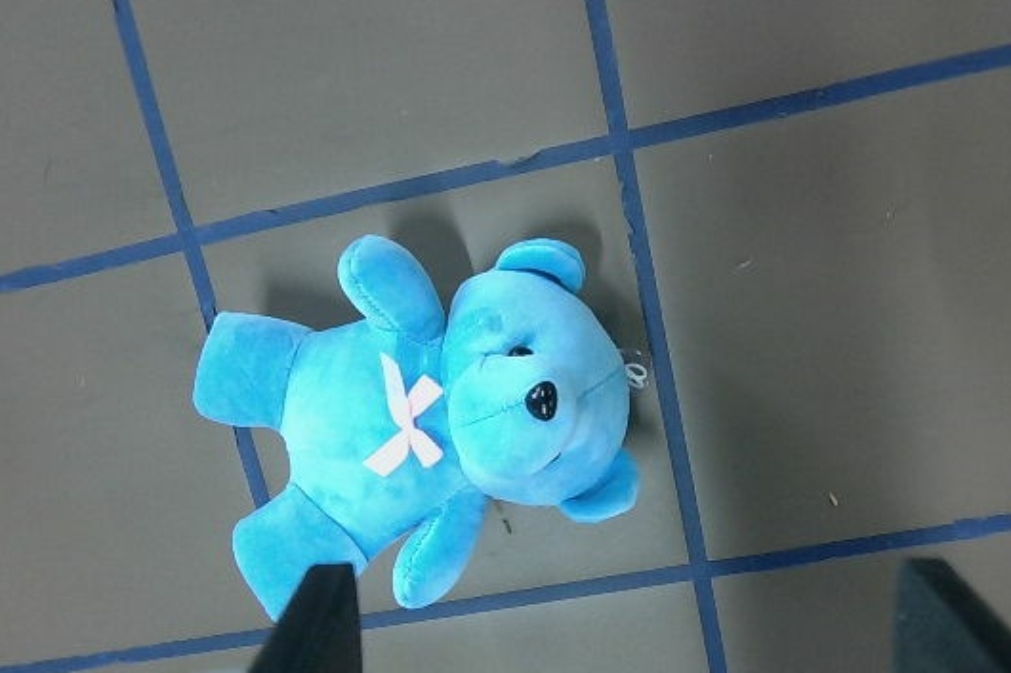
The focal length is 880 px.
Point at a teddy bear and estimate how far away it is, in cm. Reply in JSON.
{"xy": [432, 428], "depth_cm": 41.9}
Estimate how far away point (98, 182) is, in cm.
47.8
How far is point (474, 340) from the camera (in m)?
0.409
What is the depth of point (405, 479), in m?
0.426
